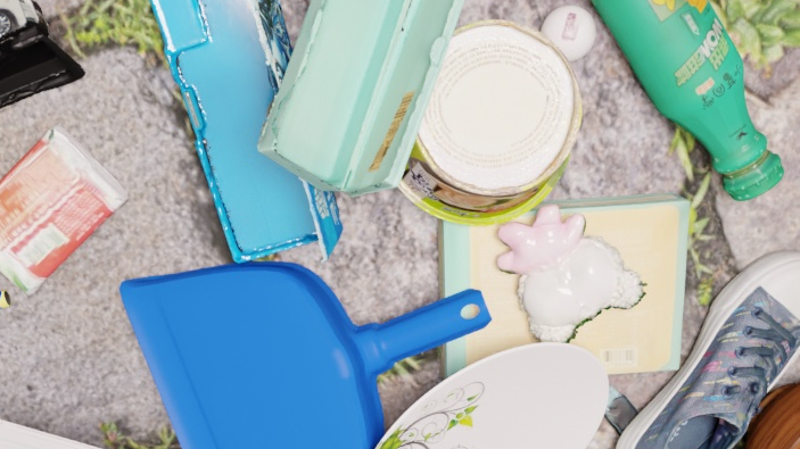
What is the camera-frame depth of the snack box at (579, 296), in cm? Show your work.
Edges: (441, 285), (684, 285)
Actual size parallel to the image plane: about 19.6 cm
Apparent size = 684 - 441 = 243 px
Focal length: about 1040 px
Depth = focal length * actual size / apparent size = 1040 * 19.6 / 243 = 83.9 cm
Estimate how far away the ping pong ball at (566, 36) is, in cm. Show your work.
Edges: (552, 10), (591, 49)
Actual size parallel to the image plane: about 4.1 cm
Apparent size = sqrt((591 - 552)^2 + (49 - 10)^2) = 55 px
Depth = focal length * actual size / apparent size = 1040 * 4.1 / 55 = 77.5 cm
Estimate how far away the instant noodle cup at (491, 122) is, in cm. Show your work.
Edges: (530, 29), (459, 223)
Actual size parallel to the image plane: about 14.8 cm
Apparent size = sqrt((530 - 459)^2 + (223 - 29)^2) = 207 px
Depth = focal length * actual size / apparent size = 1040 * 14.8 / 207 = 74.4 cm
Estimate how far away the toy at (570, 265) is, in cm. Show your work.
Edges: (508, 222), (567, 342)
Actual size parallel to the image plane: about 10.1 cm
Apparent size = sqrt((567 - 508)^2 + (342 - 222)^2) = 134 px
Depth = focal length * actual size / apparent size = 1040 * 10.1 / 134 = 78.4 cm
